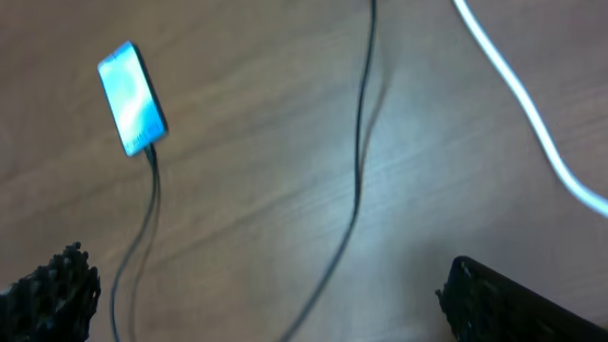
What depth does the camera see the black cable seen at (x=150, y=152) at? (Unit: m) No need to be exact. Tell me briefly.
Somewhere near 0.49 metres.
